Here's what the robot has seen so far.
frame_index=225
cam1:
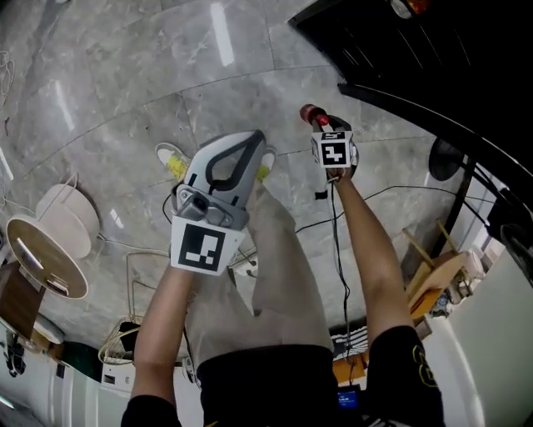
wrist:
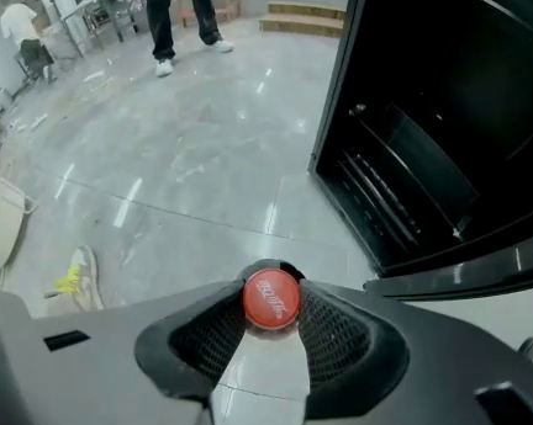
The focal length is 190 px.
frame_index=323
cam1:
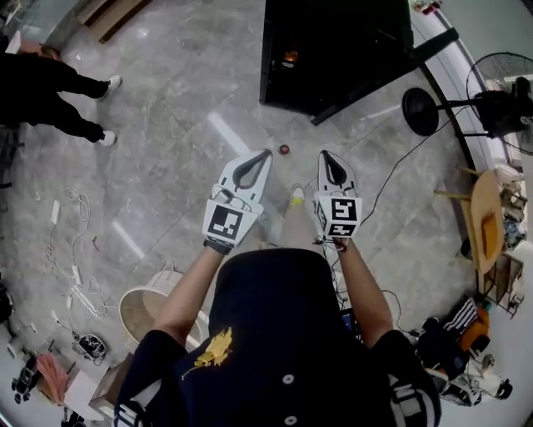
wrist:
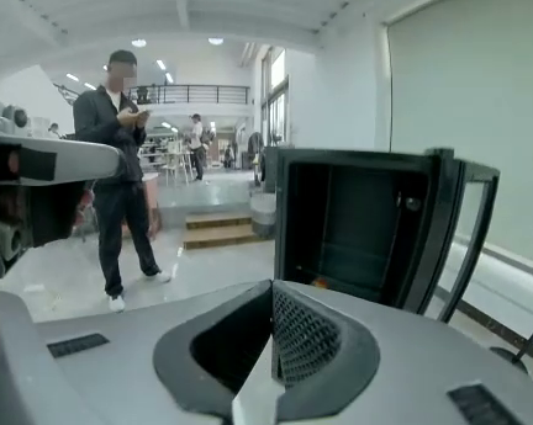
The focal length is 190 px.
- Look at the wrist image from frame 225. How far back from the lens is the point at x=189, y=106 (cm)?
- 71.1 centimetres
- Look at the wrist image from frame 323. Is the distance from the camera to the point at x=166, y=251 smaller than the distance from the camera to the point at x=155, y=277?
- no
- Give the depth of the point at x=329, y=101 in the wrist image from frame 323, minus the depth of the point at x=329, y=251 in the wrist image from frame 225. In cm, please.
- 171.7 centimetres
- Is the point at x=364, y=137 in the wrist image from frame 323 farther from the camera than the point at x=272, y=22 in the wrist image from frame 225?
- yes
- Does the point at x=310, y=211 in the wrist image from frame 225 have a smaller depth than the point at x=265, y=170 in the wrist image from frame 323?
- yes
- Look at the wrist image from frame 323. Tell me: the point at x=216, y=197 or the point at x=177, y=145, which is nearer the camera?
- the point at x=216, y=197
